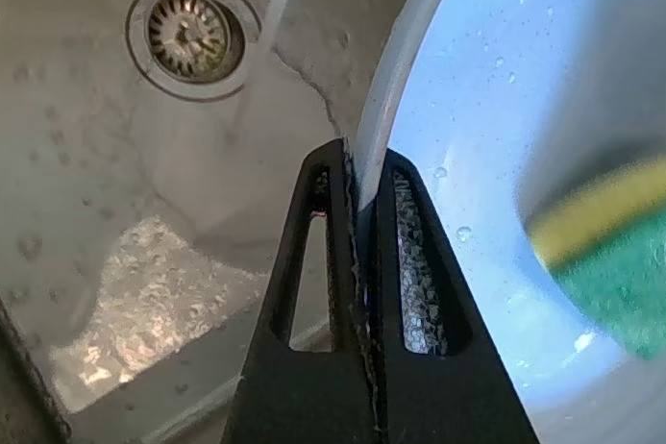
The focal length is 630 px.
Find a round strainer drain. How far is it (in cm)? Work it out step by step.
Position in the image: (192, 26)
Opposite edges: (127, 17), (243, 53)
Size in pixels = √((243 − 127)² + (53 − 17)²) = 121 px
Real size ≈ 10.2 cm
Depth = focal length × real size / size in pixels = 630 × 10.2 / 121 = 53.1 cm
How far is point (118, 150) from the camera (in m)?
0.496
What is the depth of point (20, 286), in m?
0.446
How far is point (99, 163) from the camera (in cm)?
48.8
